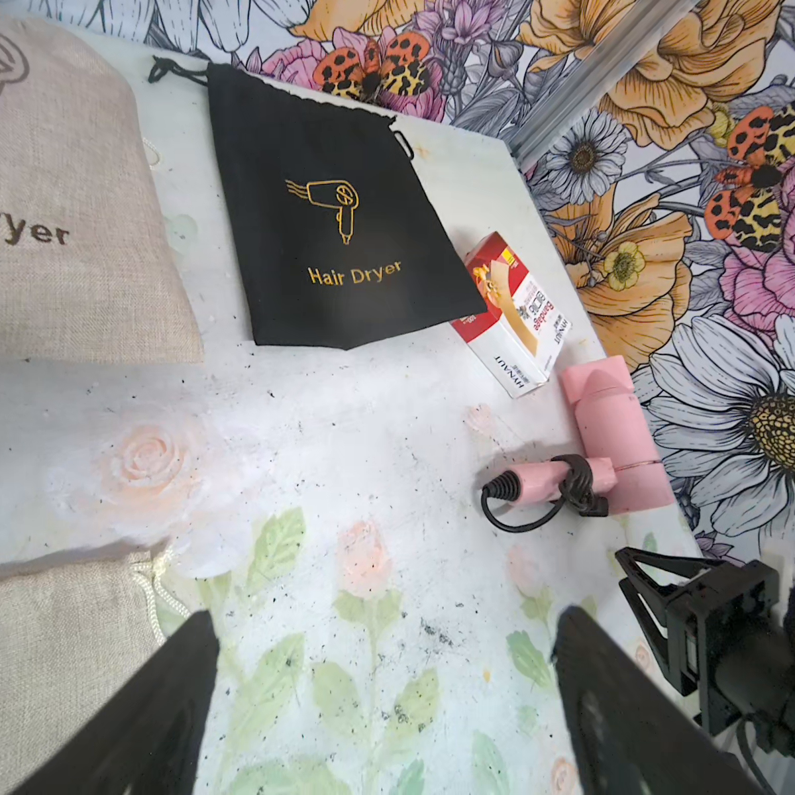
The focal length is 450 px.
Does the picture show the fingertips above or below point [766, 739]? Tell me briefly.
The fingertips appear above point [766, 739] in the picture.
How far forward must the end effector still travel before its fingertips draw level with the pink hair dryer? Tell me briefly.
Looks like 29.1 cm.
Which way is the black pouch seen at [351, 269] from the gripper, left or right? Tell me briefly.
From what I can see, left.
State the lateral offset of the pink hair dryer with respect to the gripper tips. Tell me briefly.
Just about 22.1 cm to the right.
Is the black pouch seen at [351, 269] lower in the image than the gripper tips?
No.
